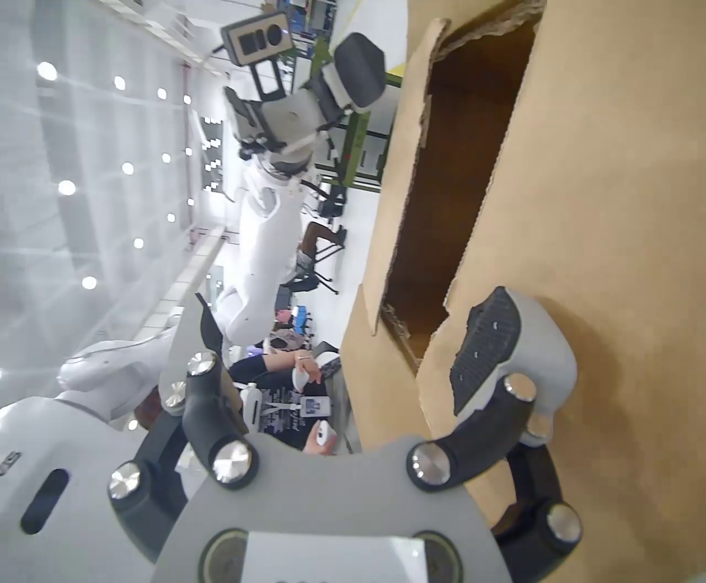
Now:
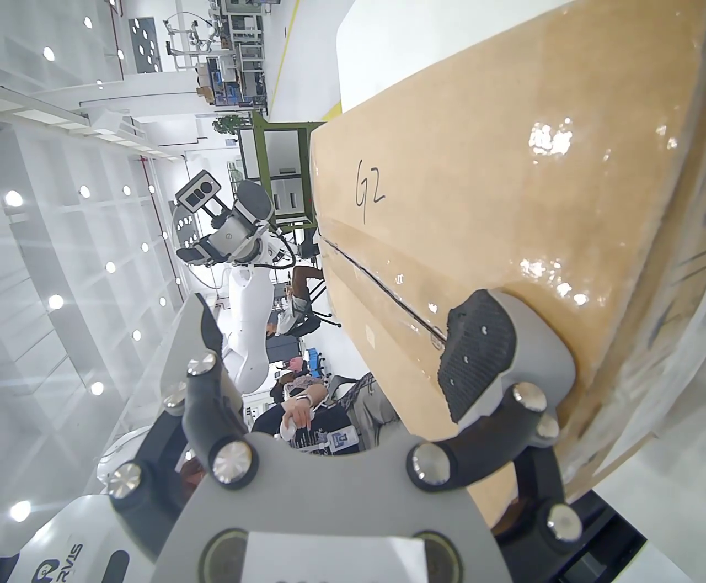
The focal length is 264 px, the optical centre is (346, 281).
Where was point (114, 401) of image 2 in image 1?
[103, 299]
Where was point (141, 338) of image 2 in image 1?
[142, 247]
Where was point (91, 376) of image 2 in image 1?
[85, 270]
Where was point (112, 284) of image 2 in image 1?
[125, 185]
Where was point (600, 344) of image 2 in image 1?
moved
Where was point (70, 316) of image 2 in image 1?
[78, 205]
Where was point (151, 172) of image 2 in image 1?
[191, 81]
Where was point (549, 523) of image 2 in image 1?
on the gripper
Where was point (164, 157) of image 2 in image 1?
[208, 69]
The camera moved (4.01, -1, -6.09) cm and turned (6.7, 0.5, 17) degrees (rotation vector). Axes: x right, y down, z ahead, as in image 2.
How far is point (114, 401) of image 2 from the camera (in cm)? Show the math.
Same point in image 1: (103, 299)
Lens distortion: too large to triangulate
Estimated depth ≈ 428.9 cm
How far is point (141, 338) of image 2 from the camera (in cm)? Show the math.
Same point in image 1: (142, 247)
Lens distortion: small
Without the rotation = (142, 247) rotated by (-6.7, -0.5, -17) degrees = (141, 340)
Disparity in y = 340 - 338 = 2 px, too small to triangulate
Estimated depth ≈ 512.1 cm
